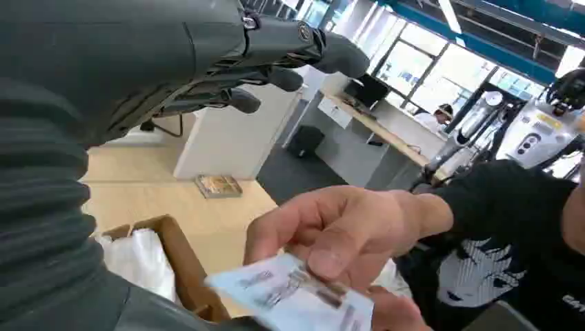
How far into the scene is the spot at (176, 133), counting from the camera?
about 63.7 cm
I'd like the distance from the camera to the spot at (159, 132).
about 60.6 cm
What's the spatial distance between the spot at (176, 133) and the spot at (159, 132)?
about 3.9 cm
